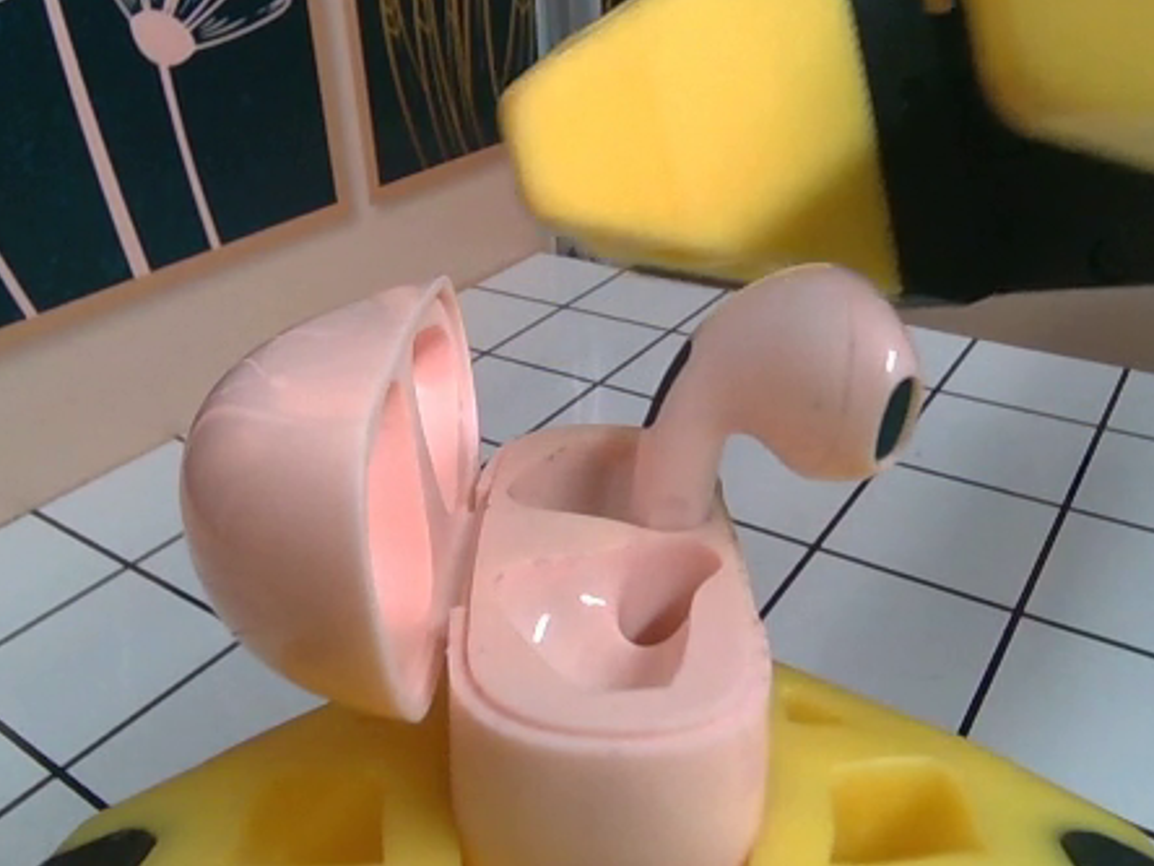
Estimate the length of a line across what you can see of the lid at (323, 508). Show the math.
Actual size ≈ 3.0 cm
Opposite edges: (297, 682), (354, 306)
Size in the image = √((354 − 297)² + (682 − 306)²) = 380 px
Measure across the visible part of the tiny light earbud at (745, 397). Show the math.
Actual size ≈ 2.3 cm
Opposite edges: (645, 427), (911, 348)
Size in the image = √((911 − 645)² + (427 − 348)²) = 277 px
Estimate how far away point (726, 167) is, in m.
0.128
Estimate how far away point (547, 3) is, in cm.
89.3
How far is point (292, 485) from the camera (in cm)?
7.0
